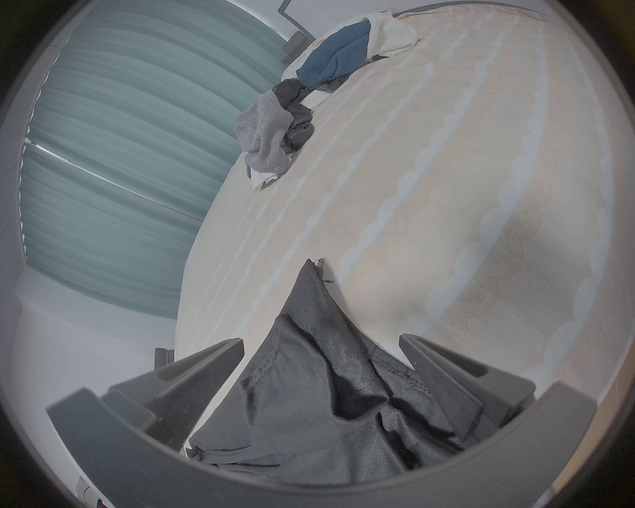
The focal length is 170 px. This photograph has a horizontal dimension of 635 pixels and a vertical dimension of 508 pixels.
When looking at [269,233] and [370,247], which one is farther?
[269,233]

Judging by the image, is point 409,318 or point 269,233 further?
point 269,233

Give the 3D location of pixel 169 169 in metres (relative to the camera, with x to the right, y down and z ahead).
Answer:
(-1.177, -0.685, 1.013)

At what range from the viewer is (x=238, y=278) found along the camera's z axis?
30.1cm

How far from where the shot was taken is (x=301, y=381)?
0.128 meters

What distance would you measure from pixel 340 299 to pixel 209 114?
1569 millimetres

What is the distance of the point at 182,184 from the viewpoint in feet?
3.711

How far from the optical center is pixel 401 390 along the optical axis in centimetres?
8.4

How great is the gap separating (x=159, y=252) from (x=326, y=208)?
6.448 ft

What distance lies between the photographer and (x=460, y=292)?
0.083 metres

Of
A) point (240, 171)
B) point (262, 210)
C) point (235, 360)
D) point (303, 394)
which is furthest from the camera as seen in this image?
point (240, 171)

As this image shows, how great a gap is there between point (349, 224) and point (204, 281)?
54.8 cm

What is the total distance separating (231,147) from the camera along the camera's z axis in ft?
3.783

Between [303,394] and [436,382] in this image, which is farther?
[303,394]

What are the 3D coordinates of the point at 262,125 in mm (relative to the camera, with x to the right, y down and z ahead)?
(-99, -235, 257)

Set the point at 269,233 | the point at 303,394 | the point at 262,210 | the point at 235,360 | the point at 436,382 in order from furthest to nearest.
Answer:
the point at 262,210 → the point at 269,233 → the point at 303,394 → the point at 235,360 → the point at 436,382

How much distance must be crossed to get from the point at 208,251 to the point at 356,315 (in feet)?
2.094

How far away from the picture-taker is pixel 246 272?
0.284 m

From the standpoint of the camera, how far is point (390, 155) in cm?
14.9

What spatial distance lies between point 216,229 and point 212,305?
36.7 centimetres

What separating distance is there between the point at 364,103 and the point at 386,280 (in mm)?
271

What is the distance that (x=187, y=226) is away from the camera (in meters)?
1.358

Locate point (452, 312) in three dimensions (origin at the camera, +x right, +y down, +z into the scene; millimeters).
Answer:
(81, 34, 83)
